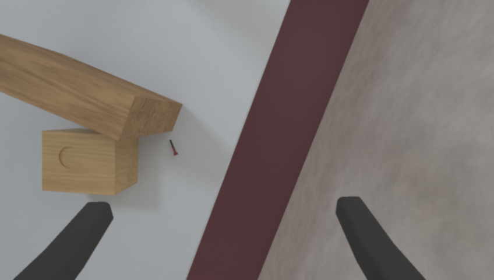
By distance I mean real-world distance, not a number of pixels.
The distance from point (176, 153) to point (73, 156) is 14.0 cm.
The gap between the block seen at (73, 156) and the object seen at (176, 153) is 5.1 cm.
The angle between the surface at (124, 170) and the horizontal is 90 degrees.
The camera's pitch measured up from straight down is 5 degrees.
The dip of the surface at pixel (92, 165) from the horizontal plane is 0 degrees.
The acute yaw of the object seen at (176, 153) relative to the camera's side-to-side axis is 69 degrees.
